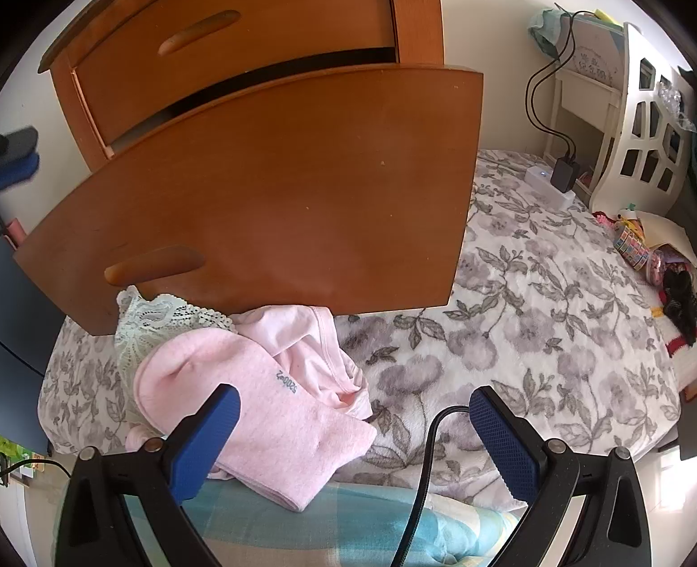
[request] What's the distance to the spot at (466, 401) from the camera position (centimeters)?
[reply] 24.4cm
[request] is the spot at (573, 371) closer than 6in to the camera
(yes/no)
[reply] No
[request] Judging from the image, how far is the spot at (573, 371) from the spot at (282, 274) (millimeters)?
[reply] 334mm
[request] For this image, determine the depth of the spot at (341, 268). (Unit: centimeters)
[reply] 15.4cm
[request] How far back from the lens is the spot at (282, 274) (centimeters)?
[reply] 15.7cm
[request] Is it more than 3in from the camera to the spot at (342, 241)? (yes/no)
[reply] Yes
